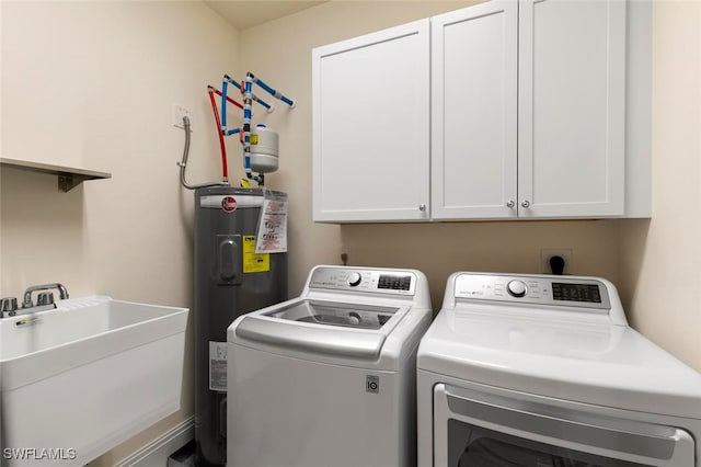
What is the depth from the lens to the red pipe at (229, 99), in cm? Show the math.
Opposite edges: (207, 87), (243, 107)
Real span parallel to the image plane ≈ 26.2 cm
Apparent span = √((243 − 207)² + (107 − 87)²) = 41 px
Focal length ≈ 320 px
Depth = focal length × real span / apparent span = 320 × 26.2 / 41 = 204.5 cm
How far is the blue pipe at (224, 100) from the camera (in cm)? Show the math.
Opposite edges: (226, 74), (223, 133)
Real span parallel to the image plane ≈ 35.9 cm
Apparent span = √((226 − 223)² + (133 − 74)²) = 59 px
Depth = focal length × real span / apparent span = 320 × 35.9 / 59 = 194.7 cm
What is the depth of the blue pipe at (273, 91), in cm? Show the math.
Opposite edges: (247, 74), (293, 105)
Real span parallel to the image plane ≈ 35.5 cm
Apparent span = √((293 − 247)² + (105 − 74)²) = 55 px
Depth = focal length × real span / apparent span = 320 × 35.5 / 55 = 206.5 cm
